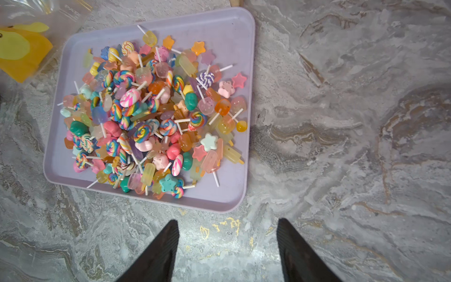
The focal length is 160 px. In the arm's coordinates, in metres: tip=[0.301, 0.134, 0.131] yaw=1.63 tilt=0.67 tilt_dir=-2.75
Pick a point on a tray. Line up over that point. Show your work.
Tray: at (229, 29)
Going straight down, the gripper lands at: (249, 194)
Error right in the picture ≈ -0.025 m
Error up in the picture ≈ 0.224 m
Picture right, in the arm's axes = (cos(yaw), sin(yaw)) = (cos(1.63), sin(1.63)) = (-0.059, 0.998)
Picture up, in the arm's axes = (-sin(yaw), cos(yaw)) = (-0.998, -0.059)
Move = error right · picture right + error up · picture up = -0.025 · (-0.059, 0.998) + 0.224 · (-0.998, -0.059) = (-0.222, -0.038) m
Target = tip + move = (0.301, 0.134) + (-0.222, -0.038) = (0.079, 0.096) m
Length of the move = √((-0.222)² + (-0.038)²) = 0.225 m
Lined up before the move (within 0.02 m)? 0.225 ≥ 0.02, so no
